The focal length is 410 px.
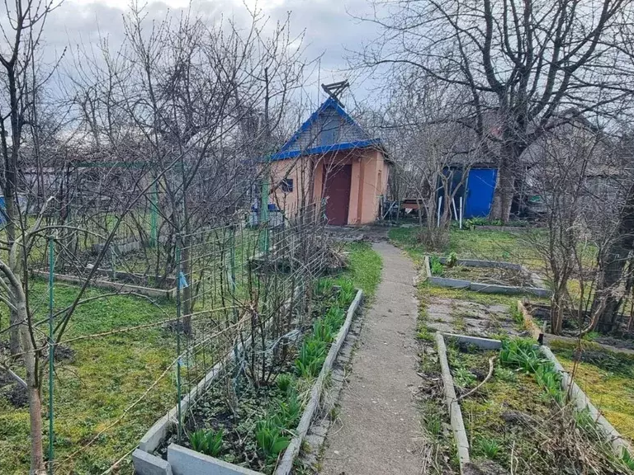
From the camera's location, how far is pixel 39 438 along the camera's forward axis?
2188mm

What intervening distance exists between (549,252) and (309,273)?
3.15 metres

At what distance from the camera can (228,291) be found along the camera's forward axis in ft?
12.4

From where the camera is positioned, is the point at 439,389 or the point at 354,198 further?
the point at 354,198

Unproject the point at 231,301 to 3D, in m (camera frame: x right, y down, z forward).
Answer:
(-0.83, 0.61, 3.88)

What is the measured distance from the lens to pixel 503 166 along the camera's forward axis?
1601cm

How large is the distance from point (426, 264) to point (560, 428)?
20.7ft

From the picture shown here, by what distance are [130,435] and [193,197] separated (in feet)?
11.7

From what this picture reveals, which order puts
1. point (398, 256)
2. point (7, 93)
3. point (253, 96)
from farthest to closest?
point (398, 256) → point (253, 96) → point (7, 93)

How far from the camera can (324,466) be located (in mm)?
2916

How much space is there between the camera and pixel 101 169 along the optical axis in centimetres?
683

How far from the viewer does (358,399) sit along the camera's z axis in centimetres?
382

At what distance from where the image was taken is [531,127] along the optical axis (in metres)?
14.9

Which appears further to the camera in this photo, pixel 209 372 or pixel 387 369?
pixel 387 369

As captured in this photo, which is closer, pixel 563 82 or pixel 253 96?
pixel 253 96

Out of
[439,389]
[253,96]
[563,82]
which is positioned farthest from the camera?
[563,82]

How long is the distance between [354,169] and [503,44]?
24.4ft

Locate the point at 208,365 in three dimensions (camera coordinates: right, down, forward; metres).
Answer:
(-0.99, 1.16, 3.65)

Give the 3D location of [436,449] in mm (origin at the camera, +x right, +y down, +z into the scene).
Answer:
(887, 1590, 3147)

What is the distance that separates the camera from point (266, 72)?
503 cm

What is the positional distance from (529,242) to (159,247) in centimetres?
598

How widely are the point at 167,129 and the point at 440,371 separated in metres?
3.93

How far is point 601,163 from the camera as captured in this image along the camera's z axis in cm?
555
